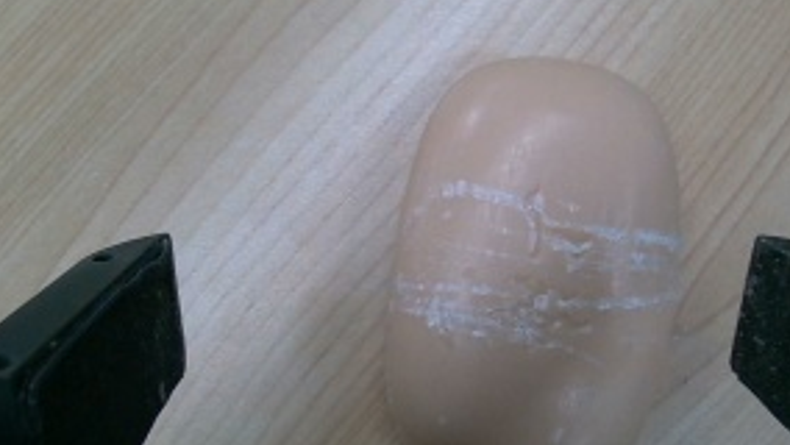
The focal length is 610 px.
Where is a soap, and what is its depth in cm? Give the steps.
Pixel: (535, 285)
Edge pixels: (397, 259), (681, 297)
Apparent size = √((681 - 397)² + (297 - 259)²) = 287 px
Actual size ≈ 5.8 cm
Depth = focal length · actual size / apparent size = 610 · 5.8 / 287 = 12.3 cm
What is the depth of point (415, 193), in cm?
12.4
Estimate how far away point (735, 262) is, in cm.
13.9
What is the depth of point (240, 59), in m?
0.15
